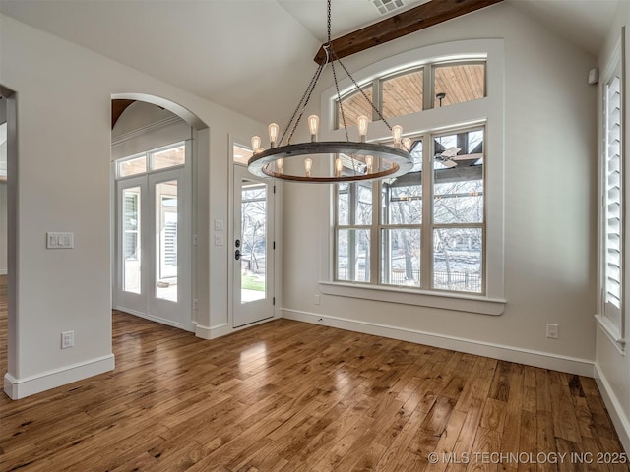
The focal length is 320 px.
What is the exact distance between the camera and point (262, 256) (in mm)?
4531

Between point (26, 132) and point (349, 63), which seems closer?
point (26, 132)

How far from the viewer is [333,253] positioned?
4402 mm

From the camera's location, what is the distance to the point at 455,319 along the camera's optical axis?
346cm

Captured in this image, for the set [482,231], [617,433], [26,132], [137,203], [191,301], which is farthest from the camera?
[137,203]

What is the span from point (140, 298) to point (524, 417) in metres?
4.76

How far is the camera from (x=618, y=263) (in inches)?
84.1

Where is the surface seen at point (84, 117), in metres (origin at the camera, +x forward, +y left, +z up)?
(2.71, 1.94, 1.00)

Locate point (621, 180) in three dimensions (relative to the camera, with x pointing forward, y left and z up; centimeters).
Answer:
(207, -197, 36)

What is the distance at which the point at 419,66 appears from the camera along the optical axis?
3801 mm

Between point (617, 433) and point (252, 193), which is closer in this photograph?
point (617, 433)

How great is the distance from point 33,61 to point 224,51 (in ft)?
5.25

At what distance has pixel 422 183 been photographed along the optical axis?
372cm

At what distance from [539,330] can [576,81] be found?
2.28m

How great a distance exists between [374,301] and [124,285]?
3845 mm

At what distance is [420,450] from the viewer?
6.03 ft

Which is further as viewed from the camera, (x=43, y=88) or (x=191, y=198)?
(x=191, y=198)

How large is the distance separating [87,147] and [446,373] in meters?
3.68

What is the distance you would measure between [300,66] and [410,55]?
52.5 inches

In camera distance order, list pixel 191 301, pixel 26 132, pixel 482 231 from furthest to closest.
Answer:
pixel 191 301
pixel 482 231
pixel 26 132

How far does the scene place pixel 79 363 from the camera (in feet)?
8.82

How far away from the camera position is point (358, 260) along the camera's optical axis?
425cm

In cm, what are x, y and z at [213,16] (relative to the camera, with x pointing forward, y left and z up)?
(296, 94, 202)
